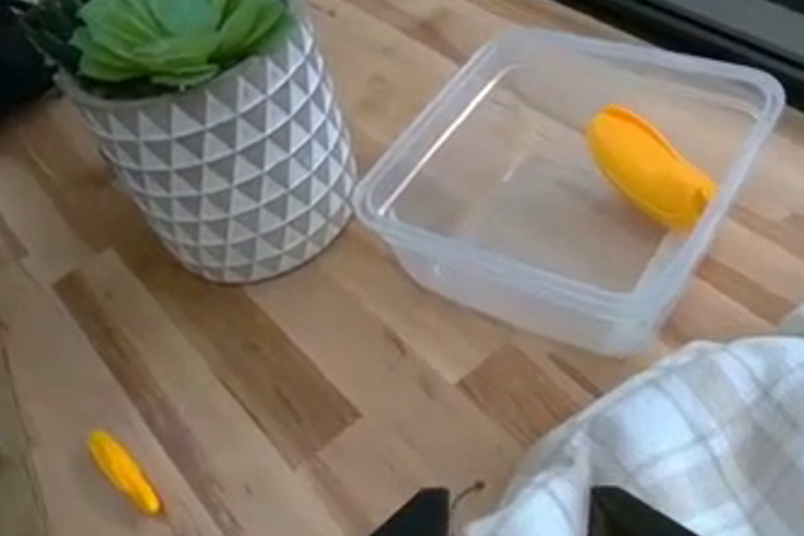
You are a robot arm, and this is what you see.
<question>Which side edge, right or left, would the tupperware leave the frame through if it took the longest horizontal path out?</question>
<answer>left</answer>
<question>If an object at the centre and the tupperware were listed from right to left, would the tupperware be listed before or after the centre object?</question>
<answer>before</answer>
